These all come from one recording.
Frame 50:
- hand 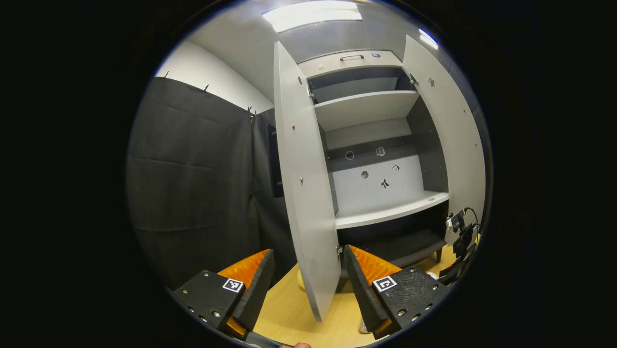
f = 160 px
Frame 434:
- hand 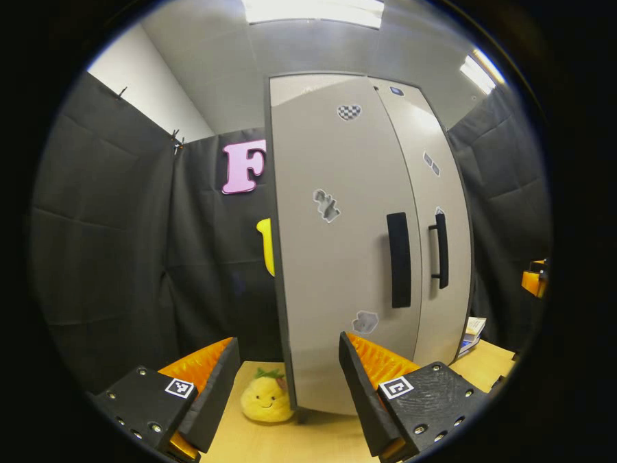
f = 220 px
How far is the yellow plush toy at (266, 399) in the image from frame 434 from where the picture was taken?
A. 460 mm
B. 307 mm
A
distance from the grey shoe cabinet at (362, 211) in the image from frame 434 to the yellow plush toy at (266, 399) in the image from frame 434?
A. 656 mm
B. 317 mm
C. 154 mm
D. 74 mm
A
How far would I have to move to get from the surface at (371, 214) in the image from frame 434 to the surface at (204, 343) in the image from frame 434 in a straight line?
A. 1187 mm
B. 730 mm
A
